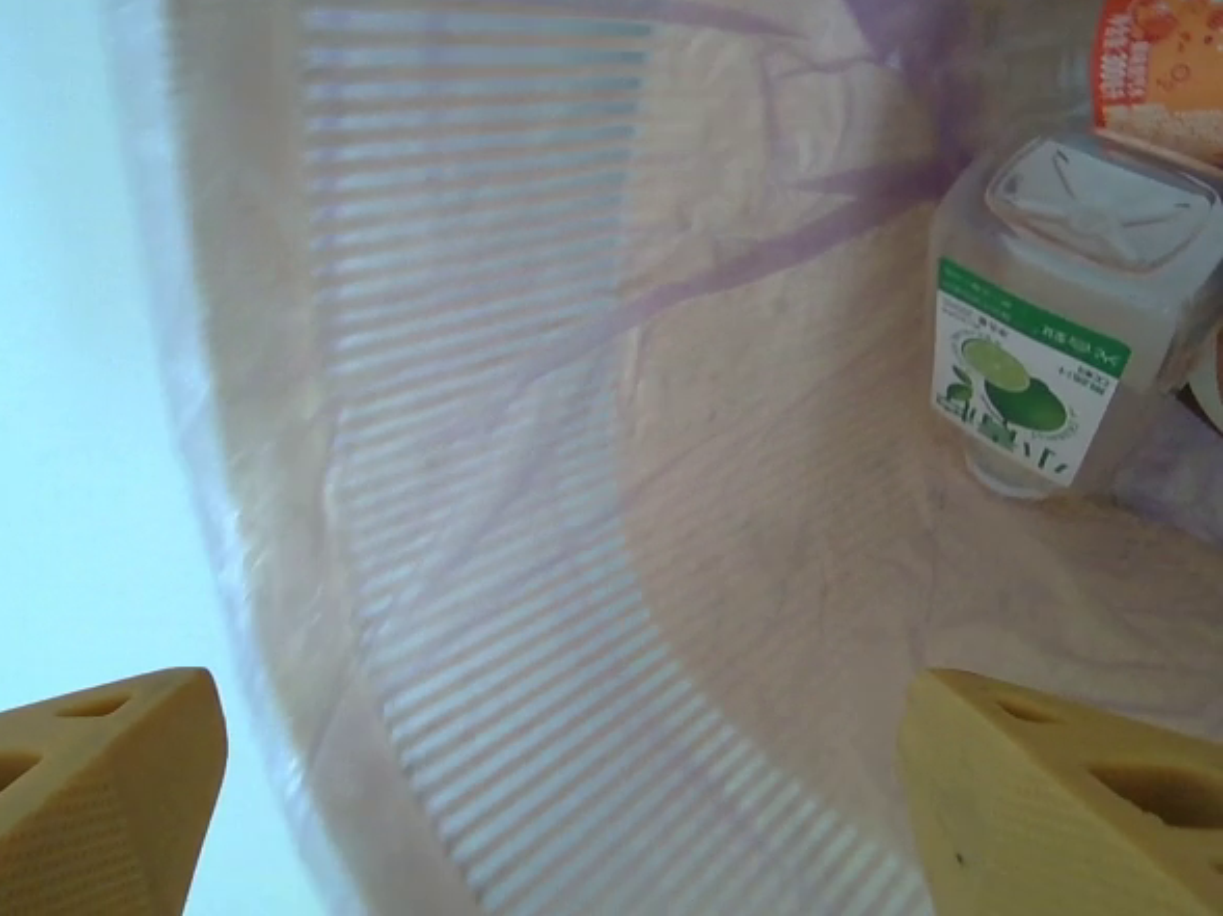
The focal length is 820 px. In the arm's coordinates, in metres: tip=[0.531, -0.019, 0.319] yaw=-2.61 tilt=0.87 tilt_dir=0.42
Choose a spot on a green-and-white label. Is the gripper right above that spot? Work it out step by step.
Green-and-white label: pixel (1026, 316)
Spot straight below the gripper: (1138, 362)
Error right in the image ≈ -0.027 m
Error up in the image ≈ 0.007 m
Image right, in the arm's axes = (cos(yaw), sin(yaw)) = (cos(-2.61), sin(-2.61)) = (-0.862, -0.507)
Image up, in the arm's axes = (-sin(yaw), cos(yaw)) = (0.507, -0.862)
Move = error right × image right + error up × image up = -0.027 × (-0.862, -0.507) + 0.007 × (0.507, -0.862) = (0.027, 0.008) m
Goal = tip + move = (0.531, -0.019) + (0.027, 0.008) = (0.558, -0.011) m
Distance to move = √(0.027² + 0.008²) = 0.028 m
Lined up (within 0.02 m)? 0.028 ≥ 0.02, so no
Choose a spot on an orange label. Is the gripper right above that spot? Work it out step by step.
Orange label: pixel (1172, 25)
Spot straight below the gripper: (1138, 362)
Error right in the image ≈ -0.010 m (as if seen from straight overhead; perspective puts the point's pixel right of the landing spot)
Error up in the image ≈ 0.077 m
Image right, in the arm's axes = (cos(yaw), sin(yaw)) = (cos(-2.61), sin(-2.61)) = (-0.862, -0.507)
Image up, in the arm's axes = (-sin(yaw), cos(yaw)) = (0.507, -0.862)
Move = error right × image right + error up × image up = -0.010 × (-0.862, -0.507) + 0.077 × (0.507, -0.862) = (0.048, -0.061) m
Goal = tip + move = (0.531, -0.019) + (0.048, -0.061) = (0.579, -0.080) m
Distance to move = √(0.048² + (-0.061)²) = 0.078 m
Lined up (within 0.02 m)? 0.078 ≥ 0.02, so no
